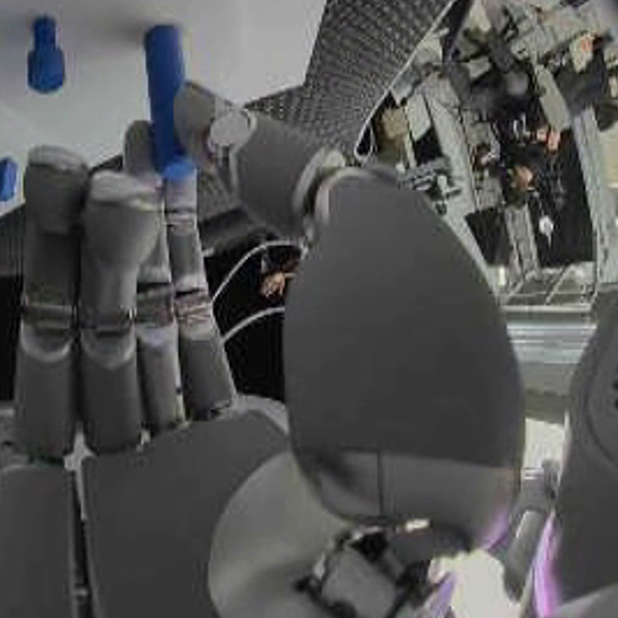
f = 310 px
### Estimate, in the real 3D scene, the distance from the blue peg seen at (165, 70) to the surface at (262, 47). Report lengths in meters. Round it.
0.08 m

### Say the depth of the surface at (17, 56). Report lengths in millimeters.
61 mm

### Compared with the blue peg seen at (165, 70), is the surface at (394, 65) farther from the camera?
yes

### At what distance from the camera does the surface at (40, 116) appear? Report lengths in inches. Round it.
4 in

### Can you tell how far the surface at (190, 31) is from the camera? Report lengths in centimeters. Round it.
10 cm

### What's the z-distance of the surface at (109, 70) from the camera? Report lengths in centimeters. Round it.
10 cm

